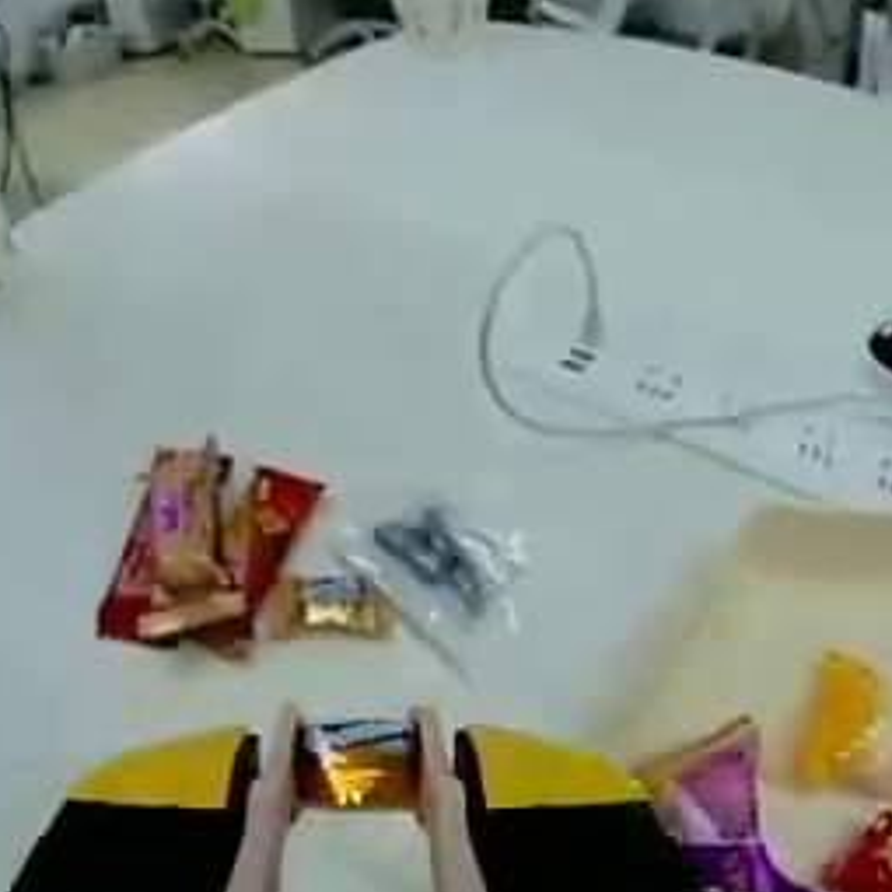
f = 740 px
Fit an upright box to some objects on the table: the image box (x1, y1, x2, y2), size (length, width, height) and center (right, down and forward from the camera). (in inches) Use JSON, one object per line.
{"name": "clear plastic packet", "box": [329, 500, 525, 675], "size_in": [3.2, 1.9, 0.6], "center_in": [-0.2, 1.7, 11.1]}
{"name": "red snack packet", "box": [192, 465, 325, 658], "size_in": [3.1, 1.1, 0.7], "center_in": [-2.9, 1.8, 11.2]}

